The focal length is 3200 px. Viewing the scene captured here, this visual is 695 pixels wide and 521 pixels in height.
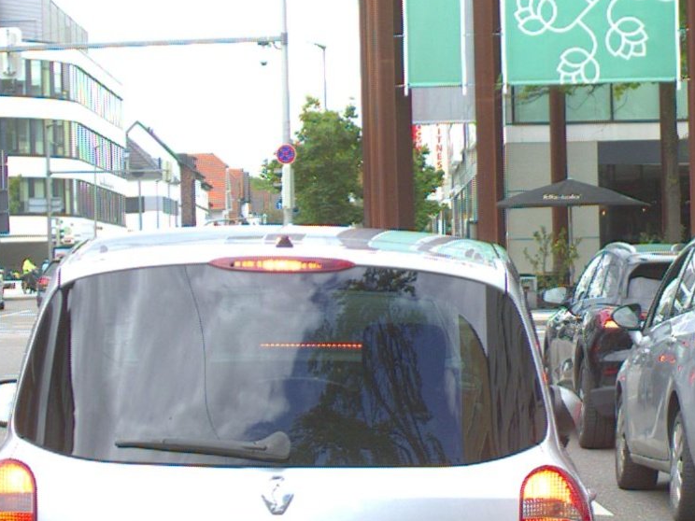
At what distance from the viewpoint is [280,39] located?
66.1 m

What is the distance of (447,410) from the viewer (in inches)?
299

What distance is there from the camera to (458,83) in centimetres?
6561

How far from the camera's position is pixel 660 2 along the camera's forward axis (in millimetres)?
65668

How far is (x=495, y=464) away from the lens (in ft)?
24.6

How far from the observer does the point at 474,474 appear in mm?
7507
